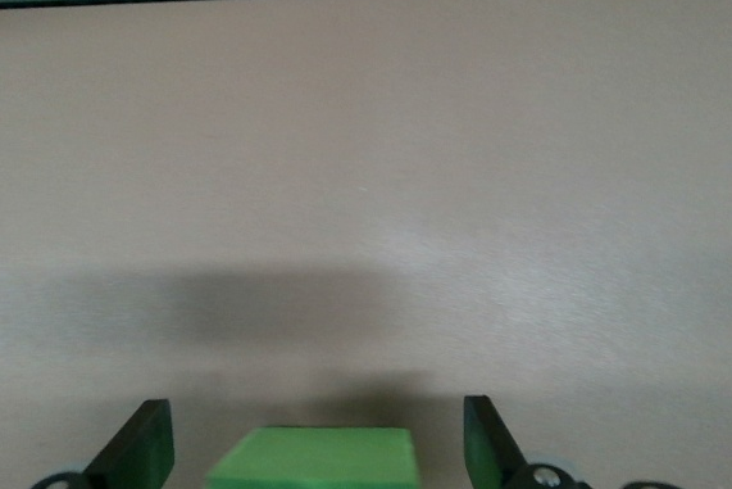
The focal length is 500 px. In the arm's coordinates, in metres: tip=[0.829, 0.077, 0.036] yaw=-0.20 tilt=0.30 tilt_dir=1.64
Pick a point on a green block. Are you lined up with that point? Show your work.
Green block: at (287, 478)
Where the gripper would land: (332, 387)
Gap right in the image: about -0.005 m
Gap up in the image: about -0.015 m
Image right, in the arm's axes = (cos(yaw), sin(yaw)) = (cos(-0.20), sin(-0.20)) = (0.980, -0.199)
Image up, in the arm's axes = (-sin(yaw), cos(yaw)) = (0.199, 0.980)
Move = gap right * image right + gap up * image up = -0.005 * (0.980, -0.199) + (-0.015) * (0.199, 0.980) = (-0.008, -0.014) m
New position = tip + move = (0.829, 0.077) + (-0.008, -0.014) = (0.821, 0.063) m
Length of the move = sqrt((-0.008)^2 + (-0.014)^2) = 0.016 m
Lined up (within 0.02 m)? 0.016 < 0.02, so yes
